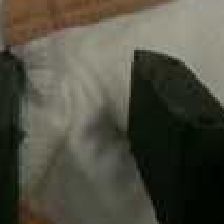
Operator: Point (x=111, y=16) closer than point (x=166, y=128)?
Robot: No
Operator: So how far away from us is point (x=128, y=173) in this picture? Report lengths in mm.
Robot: Roughly 95 millimeters
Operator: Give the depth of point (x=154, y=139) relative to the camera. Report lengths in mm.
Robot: Roughly 80 millimeters
